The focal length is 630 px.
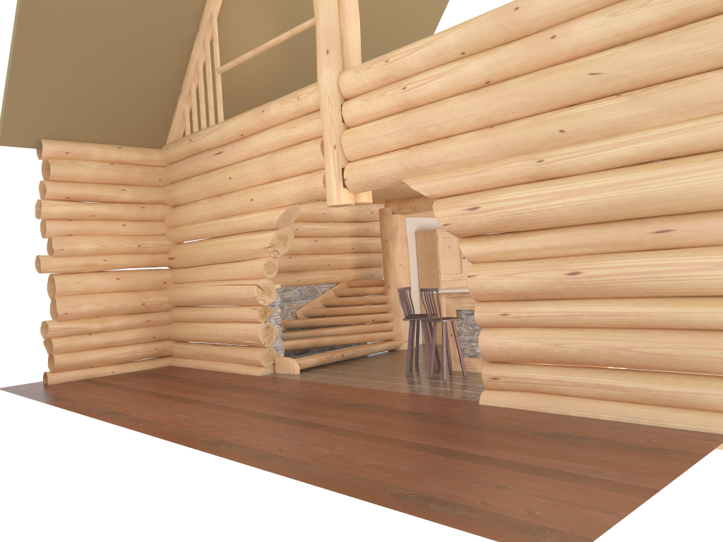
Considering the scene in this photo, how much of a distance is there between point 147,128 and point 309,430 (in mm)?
8138

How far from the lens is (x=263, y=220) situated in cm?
1029

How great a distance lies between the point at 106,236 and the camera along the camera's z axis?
11.9 m

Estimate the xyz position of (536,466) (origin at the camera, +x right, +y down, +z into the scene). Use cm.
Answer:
(136, 153, 489)

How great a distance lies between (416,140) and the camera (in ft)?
26.1

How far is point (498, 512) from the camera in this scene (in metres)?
4.04

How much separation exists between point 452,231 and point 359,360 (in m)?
4.71

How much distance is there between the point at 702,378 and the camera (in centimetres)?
566

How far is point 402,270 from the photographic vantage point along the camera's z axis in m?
12.8

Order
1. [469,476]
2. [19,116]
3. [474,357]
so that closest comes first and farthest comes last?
[469,476]
[474,357]
[19,116]

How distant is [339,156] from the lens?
8.88m

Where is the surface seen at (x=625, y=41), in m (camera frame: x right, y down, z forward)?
(2.59, -2.25, 6.13)

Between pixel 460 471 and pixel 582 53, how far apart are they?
437cm

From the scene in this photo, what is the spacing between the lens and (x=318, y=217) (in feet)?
42.8

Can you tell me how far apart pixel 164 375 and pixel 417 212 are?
18.6 feet

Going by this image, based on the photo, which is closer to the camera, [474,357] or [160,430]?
[160,430]

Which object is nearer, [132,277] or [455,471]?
[455,471]

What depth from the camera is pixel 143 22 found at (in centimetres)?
1098

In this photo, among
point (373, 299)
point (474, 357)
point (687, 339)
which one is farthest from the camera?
point (373, 299)

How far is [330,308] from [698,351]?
815 cm

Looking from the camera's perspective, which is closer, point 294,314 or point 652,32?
point 652,32

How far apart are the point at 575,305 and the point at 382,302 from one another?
6690mm

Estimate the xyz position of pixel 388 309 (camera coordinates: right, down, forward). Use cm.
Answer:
(56, 79, 1280)
